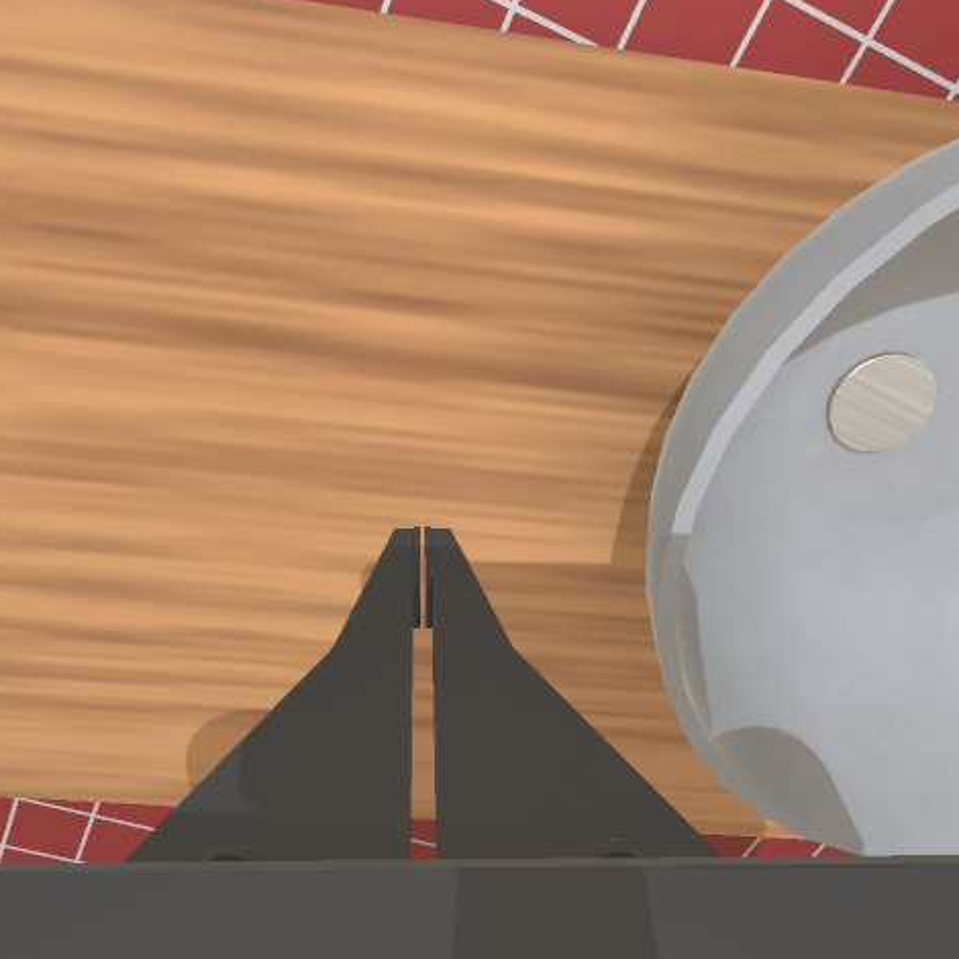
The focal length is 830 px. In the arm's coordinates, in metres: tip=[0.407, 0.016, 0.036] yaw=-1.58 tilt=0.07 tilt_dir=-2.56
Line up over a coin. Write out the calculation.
Coin: pixel (882, 400)
Going straight down, the gripper lands at: (417, 472)
Offset right in the picture ≈ 0.098 m
Offset up in the picture ≈ 0.019 m
Picture right, in the arm's axes = (cos(yaw), sin(yaw)) = (cos(-1.58), sin(-1.58)) = (-0.009, -1.000)
Picture up, in the arm's axes = (-sin(yaw), cos(yaw)) = (1.000, -0.009)
Move = offset right × picture right + offset up × picture up = 0.098 × (-0.009, -1.000) + 0.019 × (1.000, -0.009) = (0.018, -0.098) m
Goal = tip + move = (0.407, 0.016) + (0.018, -0.098) = (0.425, -0.082) m
Distance to move = √(0.018² + (-0.098)²) = 0.100 m
Lined up before moving (within 0.02 m)? 0.100 ≥ 0.02, so no
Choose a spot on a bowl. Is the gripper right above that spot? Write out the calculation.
Bowl: pixel (841, 541)
Going straight down, the gripper lands at: (417, 472)
Offset right in the picture ≈ 0.098 m
Offset up in the picture ≈ -0.018 m
Picture right, in the arm's axes = (cos(yaw), sin(yaw)) = (cos(-1.58), sin(-1.58)) = (-0.009, -1.000)
Picture up, in the arm's axes = (-sin(yaw), cos(yaw)) = (1.000, -0.009)
Move = offset right × picture right + offset up × picture up = 0.098 × (-0.009, -1.000) + (-0.018) × (1.000, -0.009) = (-0.019, -0.098) m
Goal = tip + move = (0.407, 0.016) + (-0.019, -0.098) = (0.388, -0.082) m
Distance to move = √((-0.019)² + (-0.098)²) = 0.100 m
Lined up (within 0.02 m)? 0.100 ≥ 0.02, so no
